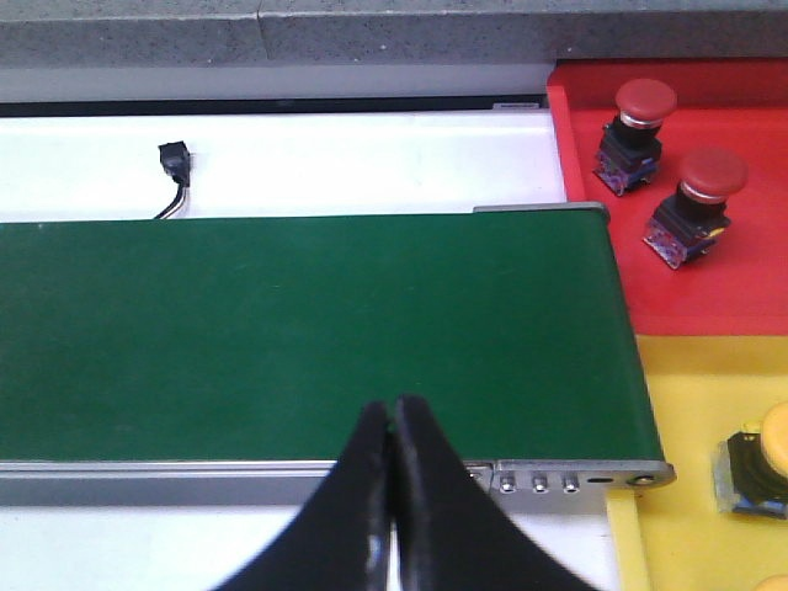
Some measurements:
Advising a photographer using on-camera flash on two matching objects: which risks being underexposed, the red-capped button at (647, 99) or the yellow button at (776, 421)? Format: JSON -> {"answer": "the red-capped button"}
To hide the red tray at (731, 292), which half of the photo should you cover, the left or right? Format: JSON -> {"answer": "right"}
If someone denied that the yellow button at (776, 421) is nearer the camera than the red-capped button at (647, 99), would they be wrong or right? Format: JSON -> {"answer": "wrong"}
